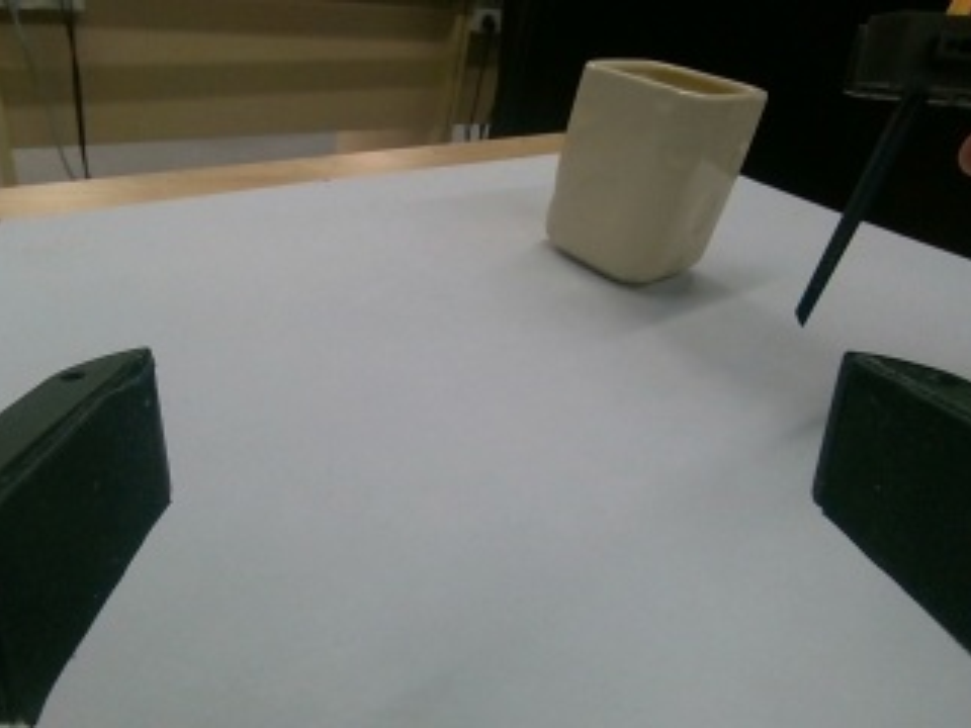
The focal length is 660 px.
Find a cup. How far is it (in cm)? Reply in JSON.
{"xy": [650, 168], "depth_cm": 34.3}
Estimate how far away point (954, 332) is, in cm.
39.6
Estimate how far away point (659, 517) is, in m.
0.231
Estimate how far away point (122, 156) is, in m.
1.507
